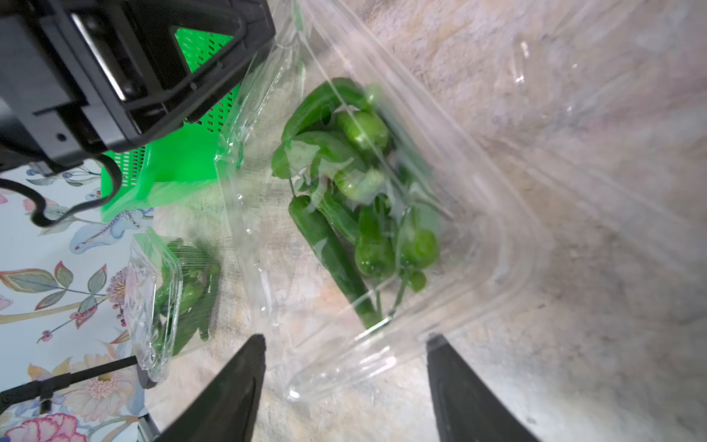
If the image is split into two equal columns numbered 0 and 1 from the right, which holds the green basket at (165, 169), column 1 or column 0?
column 1

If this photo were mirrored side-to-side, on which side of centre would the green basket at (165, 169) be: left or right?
right

